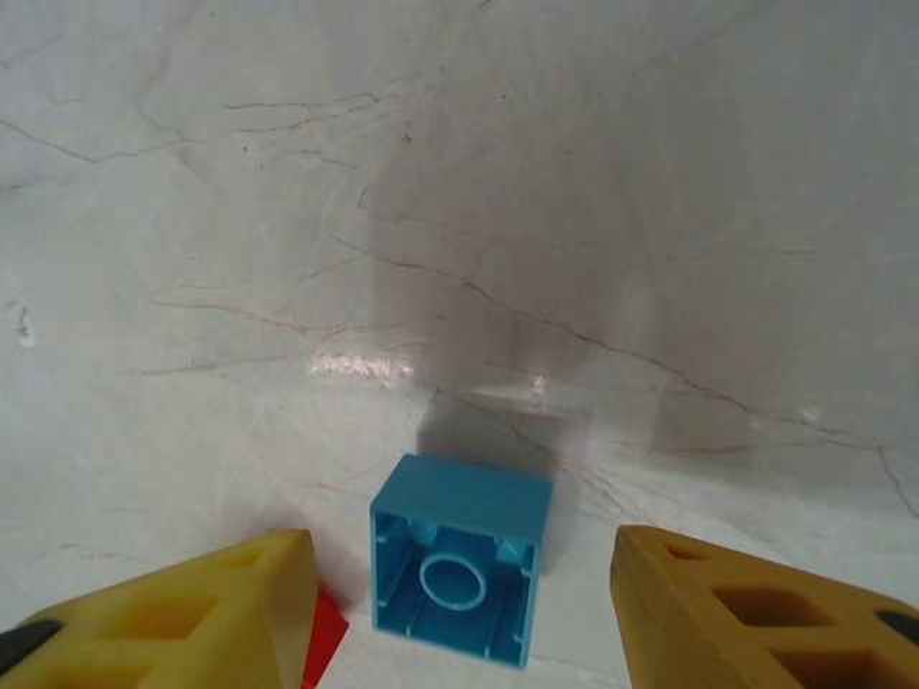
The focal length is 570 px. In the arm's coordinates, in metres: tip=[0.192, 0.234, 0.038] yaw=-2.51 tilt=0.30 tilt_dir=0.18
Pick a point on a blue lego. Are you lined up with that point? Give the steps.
Blue lego: pixel (457, 527)
Spot straight below the gripper: (475, 524)
Error right in the image ≈ -0.002 m
Error up in the image ≈ 0.001 m
Image right, in the arm's axes = (cos(yaw), sin(yaw)) = (cos(-2.51), sin(-2.51)) = (-0.807, -0.590)
Image up, in the arm's axes = (-sin(yaw), cos(yaw)) = (0.590, -0.807)
Move = error right × image right + error up × image up = -0.002 × (-0.807, -0.590) + 0.001 × (0.590, -0.807) = (0.002, 0.000) m
New position = tip + move = (0.192, 0.234) + (0.002, 0.000) = (0.194, 0.234) m
Distance to move = √(0.002² + 0.000²) = 0.002 m
Lined up (within 0.02 m)? 0.002 < 0.02, so yes
